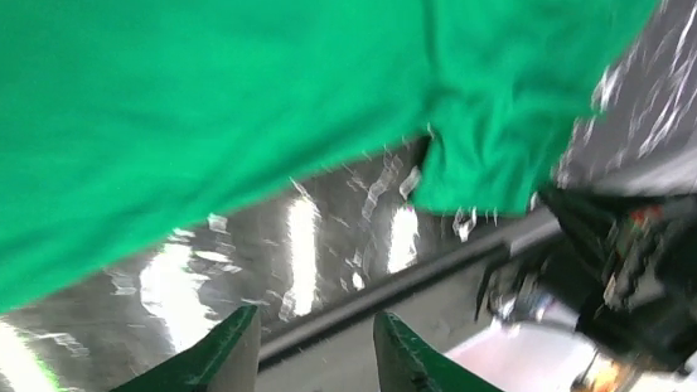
the cloth located at (112,97) forward separation from the fingertips along the tool axis	9 centimeters
the cloth located at (112,97) side relative to gripper (left/right)	Left
